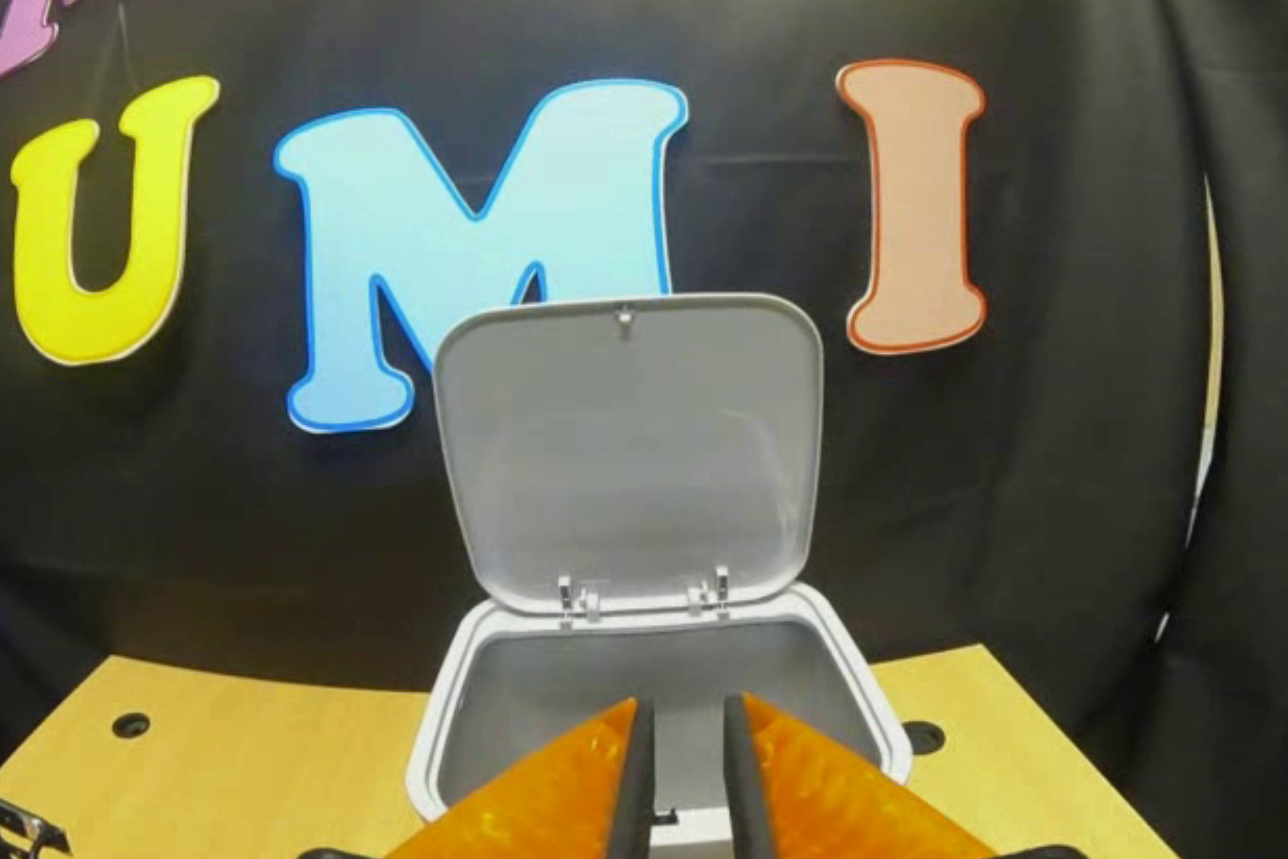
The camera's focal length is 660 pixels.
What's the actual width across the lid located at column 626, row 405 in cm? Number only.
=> 18.9
